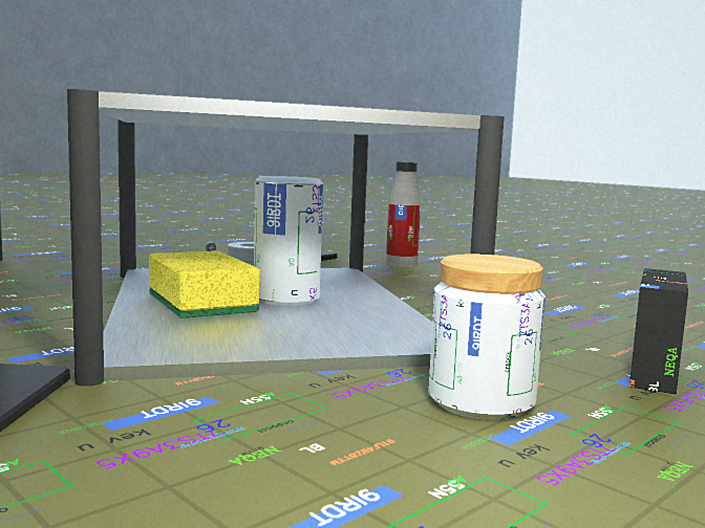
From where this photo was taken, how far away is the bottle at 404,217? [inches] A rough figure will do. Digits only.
38
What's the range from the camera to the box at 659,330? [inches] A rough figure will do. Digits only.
19
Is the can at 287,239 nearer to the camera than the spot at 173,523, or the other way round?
spot at 173,523
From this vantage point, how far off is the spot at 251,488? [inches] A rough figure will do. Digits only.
13
